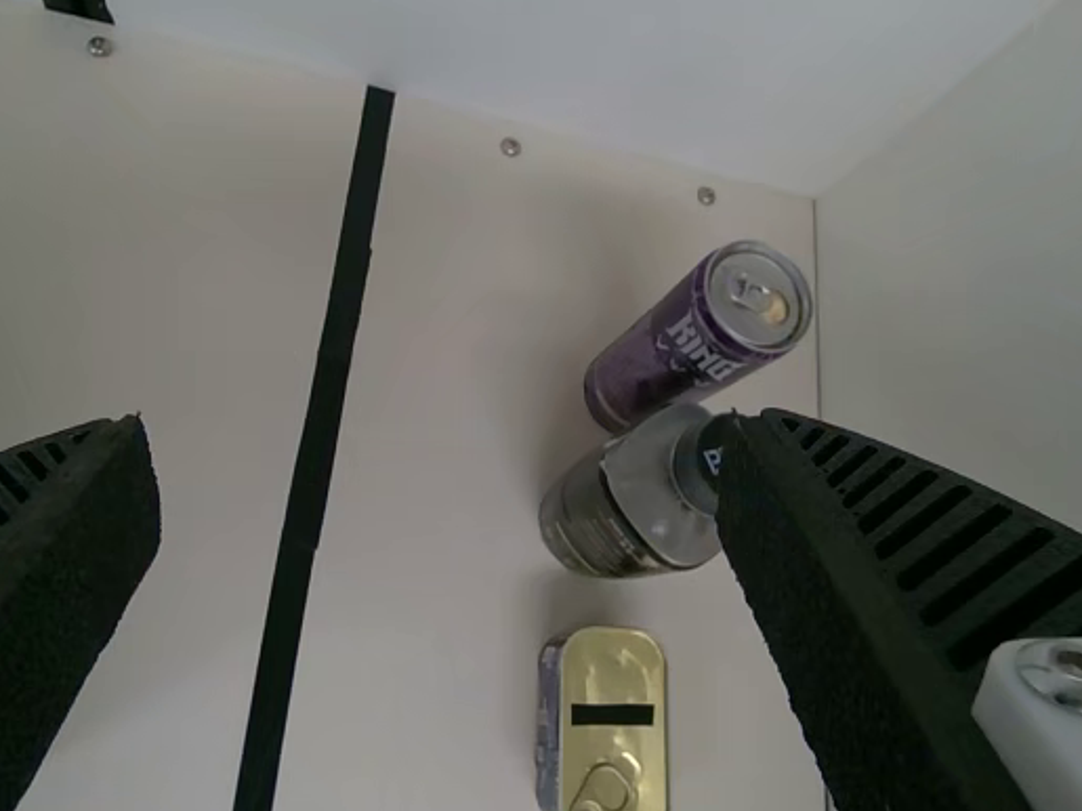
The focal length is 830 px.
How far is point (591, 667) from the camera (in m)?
0.405
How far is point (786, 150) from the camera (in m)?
0.547
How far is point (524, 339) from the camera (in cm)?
50.1
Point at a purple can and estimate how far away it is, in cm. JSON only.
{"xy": [740, 309], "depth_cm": 36.4}
